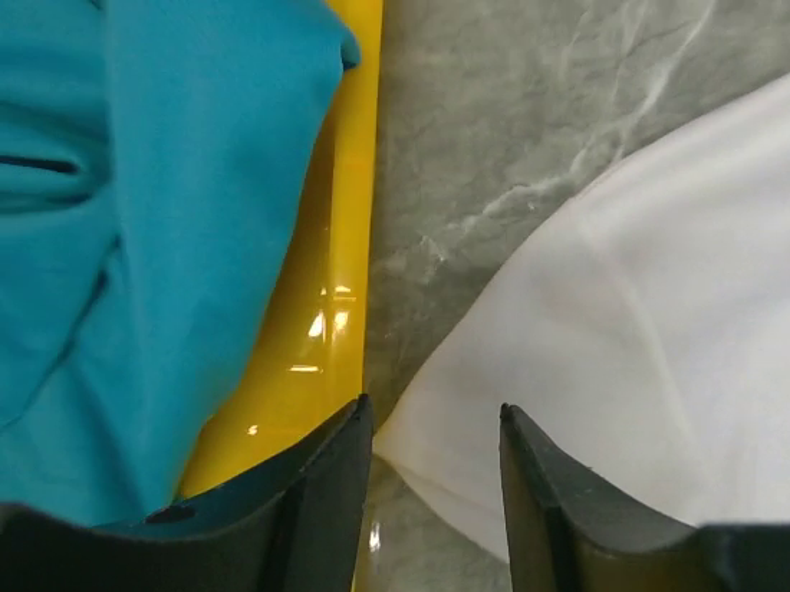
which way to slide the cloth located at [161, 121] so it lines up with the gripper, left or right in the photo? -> right
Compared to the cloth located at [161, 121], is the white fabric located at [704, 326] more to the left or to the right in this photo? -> right
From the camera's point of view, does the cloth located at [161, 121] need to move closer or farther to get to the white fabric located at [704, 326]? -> farther
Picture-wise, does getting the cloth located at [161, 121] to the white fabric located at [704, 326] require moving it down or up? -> down
